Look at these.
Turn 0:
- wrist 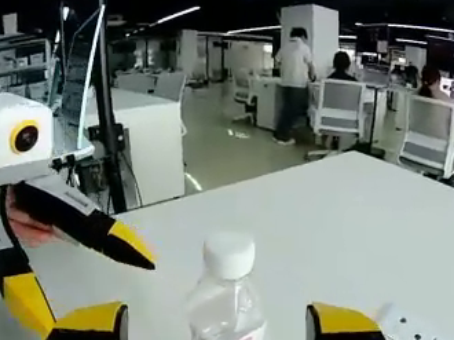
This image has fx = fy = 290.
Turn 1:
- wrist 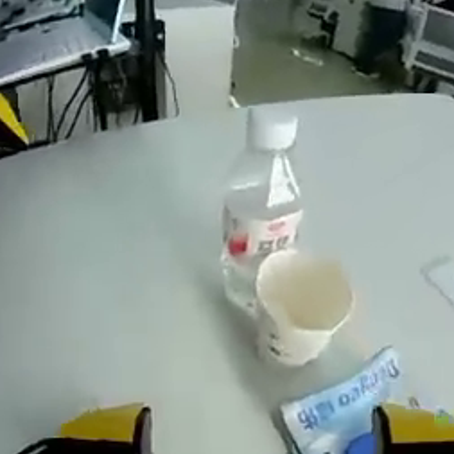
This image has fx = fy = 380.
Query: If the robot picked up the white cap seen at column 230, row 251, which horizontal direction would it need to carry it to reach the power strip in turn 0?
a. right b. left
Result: a.
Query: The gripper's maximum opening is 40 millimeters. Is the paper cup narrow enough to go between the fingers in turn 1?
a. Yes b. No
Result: b.
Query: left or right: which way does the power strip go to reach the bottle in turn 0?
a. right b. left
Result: b.
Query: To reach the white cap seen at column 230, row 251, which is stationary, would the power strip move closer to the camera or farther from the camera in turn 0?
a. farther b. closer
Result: b.
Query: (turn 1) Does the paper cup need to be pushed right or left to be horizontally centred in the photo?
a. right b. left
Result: b.
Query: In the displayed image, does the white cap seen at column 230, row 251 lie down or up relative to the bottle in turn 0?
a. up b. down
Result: a.
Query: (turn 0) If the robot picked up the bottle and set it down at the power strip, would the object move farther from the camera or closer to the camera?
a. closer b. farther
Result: b.
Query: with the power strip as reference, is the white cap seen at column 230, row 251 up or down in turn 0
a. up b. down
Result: a.
